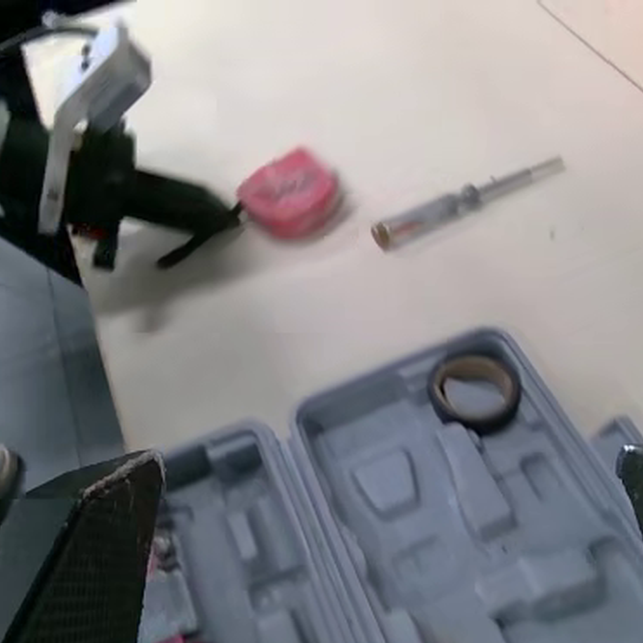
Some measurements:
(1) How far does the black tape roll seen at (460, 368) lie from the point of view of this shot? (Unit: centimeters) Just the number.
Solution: 34.7
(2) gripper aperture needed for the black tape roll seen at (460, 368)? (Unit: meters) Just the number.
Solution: 0.045
